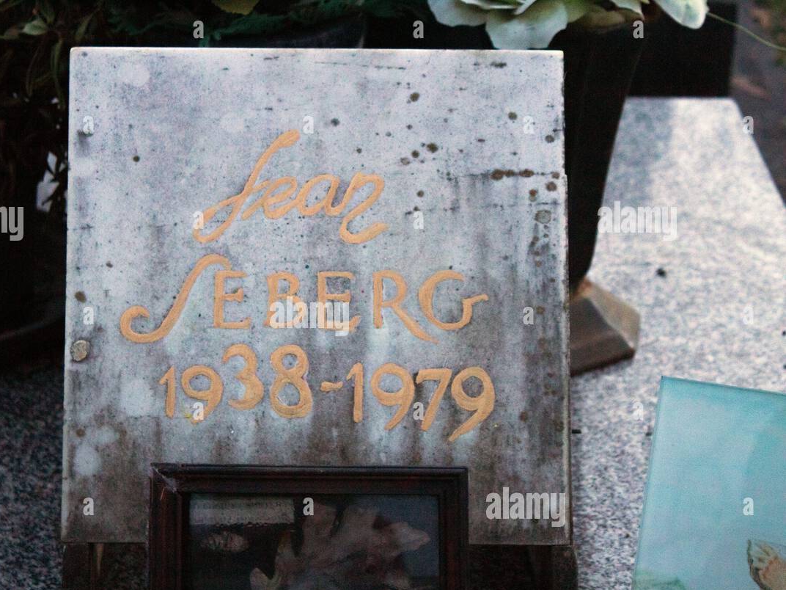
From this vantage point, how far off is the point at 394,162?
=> Its depth is about 112.1cm.
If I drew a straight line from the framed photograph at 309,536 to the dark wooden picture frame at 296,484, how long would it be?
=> 3.5cm or so.
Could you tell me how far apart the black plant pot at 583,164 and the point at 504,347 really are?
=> It's about 37.0cm.
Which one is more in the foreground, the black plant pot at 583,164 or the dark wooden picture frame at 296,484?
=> Looks like the dark wooden picture frame.
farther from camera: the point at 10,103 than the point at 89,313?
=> Yes
